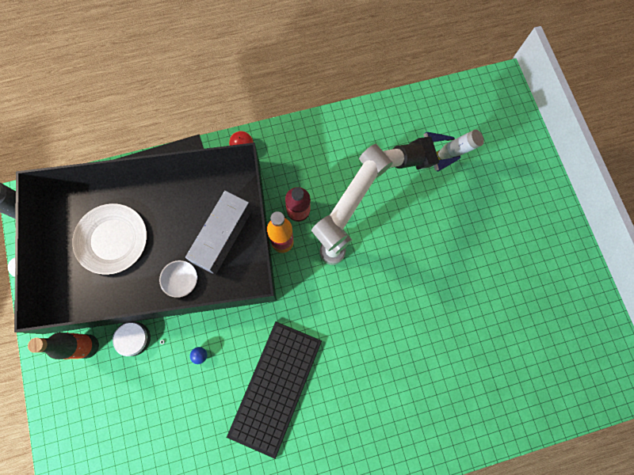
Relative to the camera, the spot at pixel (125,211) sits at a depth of 124 cm.
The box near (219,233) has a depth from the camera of 117 cm.
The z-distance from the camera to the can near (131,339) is 114 cm.
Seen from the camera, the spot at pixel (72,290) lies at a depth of 120 cm.
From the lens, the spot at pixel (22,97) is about 222 cm away.
